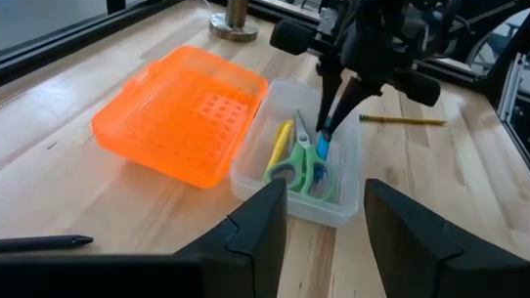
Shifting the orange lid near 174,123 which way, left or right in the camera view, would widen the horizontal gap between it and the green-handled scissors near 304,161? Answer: left
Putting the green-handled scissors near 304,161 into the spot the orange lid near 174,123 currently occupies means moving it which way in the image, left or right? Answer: left
